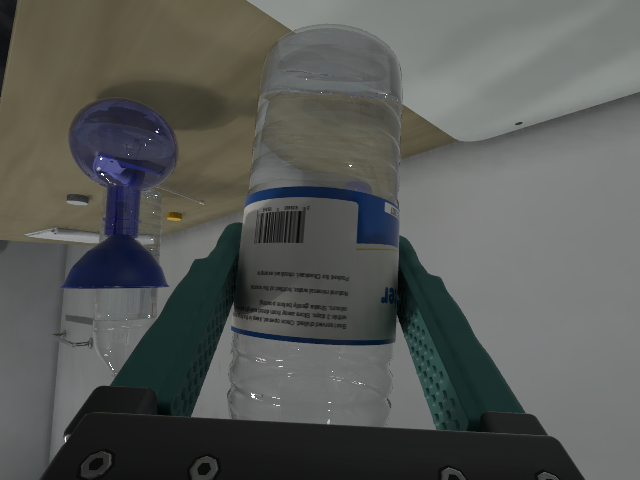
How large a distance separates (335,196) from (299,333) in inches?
1.75

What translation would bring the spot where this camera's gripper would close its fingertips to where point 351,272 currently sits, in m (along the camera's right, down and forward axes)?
(0.011, 0.008, -0.057)

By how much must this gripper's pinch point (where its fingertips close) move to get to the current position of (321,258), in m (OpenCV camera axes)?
(0.002, 0.003, -0.058)

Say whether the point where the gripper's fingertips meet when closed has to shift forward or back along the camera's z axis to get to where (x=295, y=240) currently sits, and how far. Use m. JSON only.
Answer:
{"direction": "back", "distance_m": 0.056}

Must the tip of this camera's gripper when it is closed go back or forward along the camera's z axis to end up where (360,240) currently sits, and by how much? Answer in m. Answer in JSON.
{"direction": "back", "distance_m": 0.054}

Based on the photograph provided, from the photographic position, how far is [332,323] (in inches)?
4.24

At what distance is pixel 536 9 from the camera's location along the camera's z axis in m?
0.21

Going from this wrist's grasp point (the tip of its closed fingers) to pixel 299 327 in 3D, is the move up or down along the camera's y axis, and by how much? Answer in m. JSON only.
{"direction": "down", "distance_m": 0.024}

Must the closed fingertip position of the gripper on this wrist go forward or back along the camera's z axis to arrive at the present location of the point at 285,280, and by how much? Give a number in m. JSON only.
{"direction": "back", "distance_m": 0.058}

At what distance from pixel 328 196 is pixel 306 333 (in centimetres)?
4.4

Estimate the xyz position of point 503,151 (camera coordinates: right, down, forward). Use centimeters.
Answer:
(20.4, -9.8, 39.0)

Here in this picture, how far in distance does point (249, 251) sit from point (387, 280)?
0.05 metres

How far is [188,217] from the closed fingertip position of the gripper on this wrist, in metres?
0.71

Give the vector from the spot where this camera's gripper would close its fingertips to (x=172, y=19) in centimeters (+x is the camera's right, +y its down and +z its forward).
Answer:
(-9.5, -14.6, 6.1)

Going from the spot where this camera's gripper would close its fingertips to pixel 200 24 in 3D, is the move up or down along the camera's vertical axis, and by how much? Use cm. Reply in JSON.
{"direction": "up", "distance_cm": 14.6}

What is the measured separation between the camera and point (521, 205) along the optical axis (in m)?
0.37

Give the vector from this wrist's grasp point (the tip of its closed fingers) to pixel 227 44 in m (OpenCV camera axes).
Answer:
(-0.065, -0.143, 0.085)

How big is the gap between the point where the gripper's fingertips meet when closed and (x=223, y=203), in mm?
564

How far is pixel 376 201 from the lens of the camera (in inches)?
4.71

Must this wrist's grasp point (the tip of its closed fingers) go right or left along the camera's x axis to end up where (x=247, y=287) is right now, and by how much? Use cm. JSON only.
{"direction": "left", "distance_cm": 2.3}
